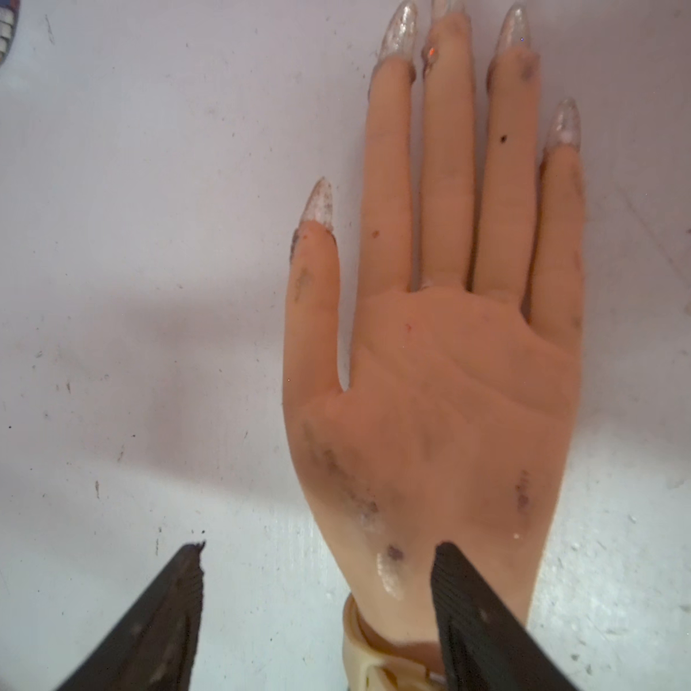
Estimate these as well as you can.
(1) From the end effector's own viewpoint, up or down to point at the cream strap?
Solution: down
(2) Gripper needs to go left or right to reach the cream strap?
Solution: right
